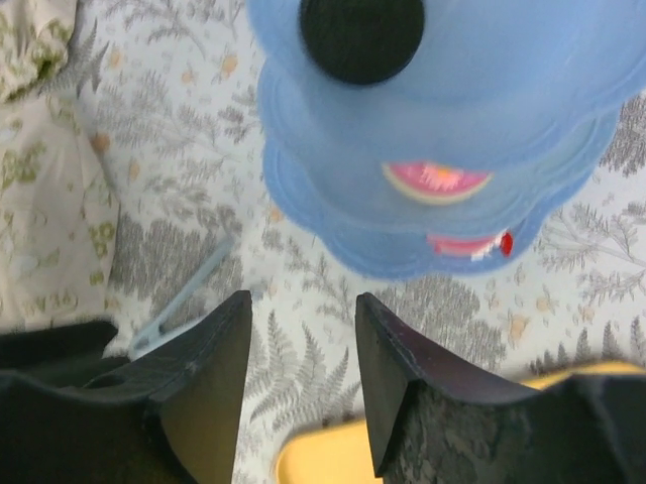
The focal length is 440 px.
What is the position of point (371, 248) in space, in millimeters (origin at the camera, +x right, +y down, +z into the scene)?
(40, 5, 359)

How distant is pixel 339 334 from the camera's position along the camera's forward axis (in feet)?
1.23

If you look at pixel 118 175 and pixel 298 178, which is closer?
pixel 298 178

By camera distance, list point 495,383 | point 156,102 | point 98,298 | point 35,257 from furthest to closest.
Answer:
point 156,102
point 98,298
point 35,257
point 495,383

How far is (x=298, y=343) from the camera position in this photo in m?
0.38

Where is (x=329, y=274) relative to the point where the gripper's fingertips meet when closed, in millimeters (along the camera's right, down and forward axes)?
(12, 8, 226)

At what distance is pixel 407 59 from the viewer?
0.545 feet

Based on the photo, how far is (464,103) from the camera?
16.7 centimetres

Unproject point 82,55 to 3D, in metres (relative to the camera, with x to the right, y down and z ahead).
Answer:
(-0.234, -0.181, 0.414)

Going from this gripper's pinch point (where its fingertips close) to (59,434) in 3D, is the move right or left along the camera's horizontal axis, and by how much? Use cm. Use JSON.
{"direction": "left", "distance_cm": 1.6}

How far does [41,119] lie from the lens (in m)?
0.35

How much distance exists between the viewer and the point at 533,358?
35.0 centimetres

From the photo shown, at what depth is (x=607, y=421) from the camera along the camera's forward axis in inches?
1.25

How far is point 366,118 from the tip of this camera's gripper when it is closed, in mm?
73

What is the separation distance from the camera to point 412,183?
0.24 m

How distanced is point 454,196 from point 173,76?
29.2cm

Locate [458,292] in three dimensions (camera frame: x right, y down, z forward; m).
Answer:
(0.110, 0.042, 0.359)

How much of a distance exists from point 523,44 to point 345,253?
0.706ft

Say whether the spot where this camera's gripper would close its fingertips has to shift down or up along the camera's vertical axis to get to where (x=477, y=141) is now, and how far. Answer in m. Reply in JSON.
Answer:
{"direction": "up", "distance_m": 0.057}

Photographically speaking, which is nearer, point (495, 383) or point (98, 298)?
point (495, 383)

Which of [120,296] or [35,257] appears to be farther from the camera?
[120,296]

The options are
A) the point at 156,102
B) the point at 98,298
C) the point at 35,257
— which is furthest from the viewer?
the point at 156,102

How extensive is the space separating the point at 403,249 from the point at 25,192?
30.3 cm

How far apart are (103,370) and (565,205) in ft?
1.11

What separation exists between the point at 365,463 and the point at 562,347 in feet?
0.61

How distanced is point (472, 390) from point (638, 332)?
351 mm

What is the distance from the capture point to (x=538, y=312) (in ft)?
1.15
